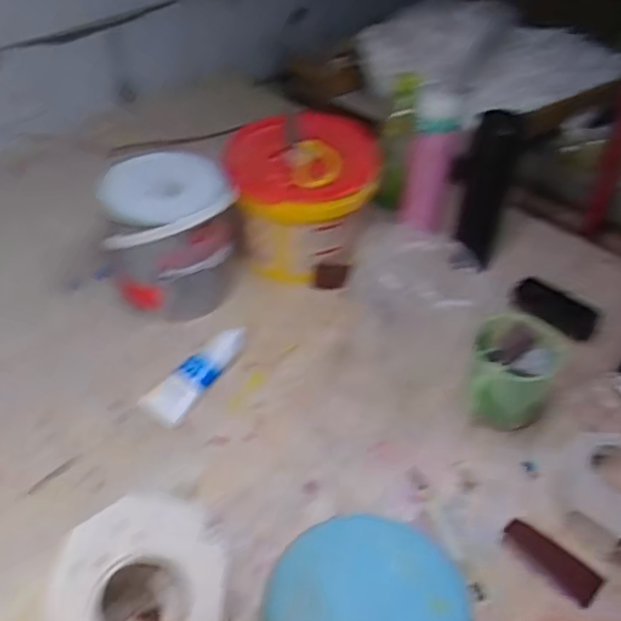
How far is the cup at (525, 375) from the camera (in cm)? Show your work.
Edge pixels: (513, 311), (513, 430)
True size ≈ 13.7 cm
Apparent size = 430 − 311 = 119 px
Focal length ≈ 630 px
Distance = focal length × true size / apparent size = 630 × 13.7 / 119 = 72.5 cm
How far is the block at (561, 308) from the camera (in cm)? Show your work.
Edge pixels: (515, 285), (595, 329)
True size ≈ 12.5 cm
Apparent size = √((595 − 515)² + (329 − 285)²) = 91 px
Distance = focal length × true size / apparent size = 630 × 12.5 / 91 = 86.5 cm
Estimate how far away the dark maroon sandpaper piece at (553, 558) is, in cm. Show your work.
Edge pixels: (511, 520), (596, 595)
True size ≈ 11.0 cm
Apparent size = √((596 − 511)² + (595 − 520)²) = 113 px
Distance = focal length × true size / apparent size = 630 × 11.0 / 113 = 61.3 cm
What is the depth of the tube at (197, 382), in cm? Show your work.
Edge pixels: (148, 415), (245, 332)
True size ≈ 15.3 cm
Apparent size = √((245 − 148)² + (415 − 332)²) = 128 px
Distance = focal length × true size / apparent size = 630 × 15.3 / 128 = 75.3 cm
